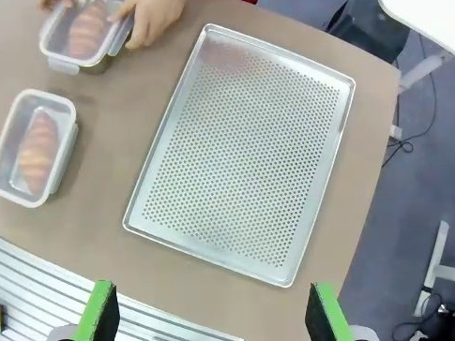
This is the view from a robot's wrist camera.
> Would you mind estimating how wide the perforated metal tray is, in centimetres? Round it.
31
